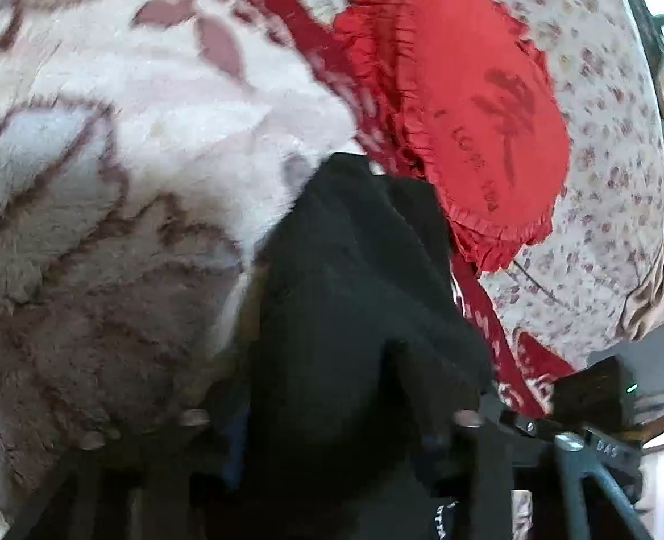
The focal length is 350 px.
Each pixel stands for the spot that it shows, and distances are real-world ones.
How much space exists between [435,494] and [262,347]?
2.65 inches

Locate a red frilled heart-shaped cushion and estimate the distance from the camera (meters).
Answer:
(457,114), 0.297 meters

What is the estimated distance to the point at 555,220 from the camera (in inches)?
23.02

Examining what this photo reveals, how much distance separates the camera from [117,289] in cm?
8.9

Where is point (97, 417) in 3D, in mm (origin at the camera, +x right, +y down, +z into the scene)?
(-64, 41, 74)

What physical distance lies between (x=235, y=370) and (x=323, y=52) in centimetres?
24.4

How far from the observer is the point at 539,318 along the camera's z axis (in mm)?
697

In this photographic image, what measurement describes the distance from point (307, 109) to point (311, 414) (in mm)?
156

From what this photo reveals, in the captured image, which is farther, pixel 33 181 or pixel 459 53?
pixel 459 53

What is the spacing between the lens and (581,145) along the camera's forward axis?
0.50 meters

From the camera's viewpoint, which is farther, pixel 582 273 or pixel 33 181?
pixel 582 273

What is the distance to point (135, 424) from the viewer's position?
0.267ft

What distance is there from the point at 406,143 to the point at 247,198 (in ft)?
0.69

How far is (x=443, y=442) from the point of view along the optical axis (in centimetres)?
7.1

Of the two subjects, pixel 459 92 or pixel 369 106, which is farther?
pixel 459 92

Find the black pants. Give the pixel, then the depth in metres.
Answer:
(355, 308), 0.126 metres

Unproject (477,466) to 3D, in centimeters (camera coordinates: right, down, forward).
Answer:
(3.1, 4.2, 6.1)

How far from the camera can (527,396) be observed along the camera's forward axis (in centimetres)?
50.1

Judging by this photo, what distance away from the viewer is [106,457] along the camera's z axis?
0.196ft

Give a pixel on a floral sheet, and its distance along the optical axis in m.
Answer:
(600, 170), 0.529 m
